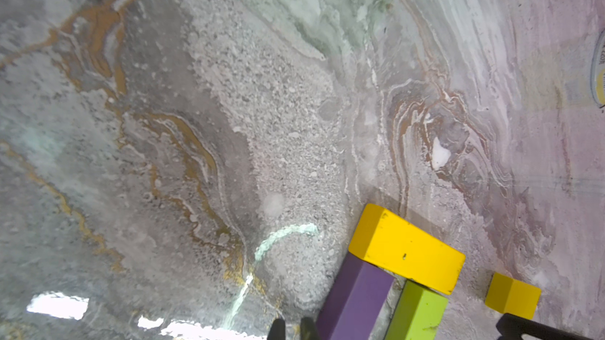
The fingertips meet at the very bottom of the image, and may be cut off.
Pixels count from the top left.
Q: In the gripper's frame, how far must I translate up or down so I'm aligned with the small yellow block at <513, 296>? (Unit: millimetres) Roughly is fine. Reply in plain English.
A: The up/down offset of the small yellow block at <513, 296> from the tool axis, in the gripper's frame, is 85 mm down.
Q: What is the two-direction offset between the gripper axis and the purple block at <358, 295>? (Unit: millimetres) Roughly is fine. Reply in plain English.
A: To line the gripper up with the purple block at <358, 295> in its own frame, it should move 36 mm right and 22 mm down.
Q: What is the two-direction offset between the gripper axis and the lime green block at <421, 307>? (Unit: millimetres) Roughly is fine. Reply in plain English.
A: In the tool frame, pointing the fingers straight at the lime green block at <421, 307> calls for a shift of 85 mm right and 49 mm down.
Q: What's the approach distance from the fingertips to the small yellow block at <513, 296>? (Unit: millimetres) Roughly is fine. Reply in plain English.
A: The forward offset of the small yellow block at <513, 296> from the gripper's fingertips along the approach axis is 89 mm.
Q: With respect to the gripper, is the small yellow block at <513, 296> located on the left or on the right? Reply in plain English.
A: To grasp the small yellow block at <513, 296>, the jaws have to slide right.
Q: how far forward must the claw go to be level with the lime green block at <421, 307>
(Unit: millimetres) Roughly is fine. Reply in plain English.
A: The approach-axis offset between the TCP and the lime green block at <421, 307> is 50 mm.
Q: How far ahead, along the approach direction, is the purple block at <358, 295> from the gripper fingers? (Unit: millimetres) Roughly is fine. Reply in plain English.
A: Ignoring sideways offset, the purple block at <358, 295> is ahead of the fingertips along the gripper's axis by 35 mm.
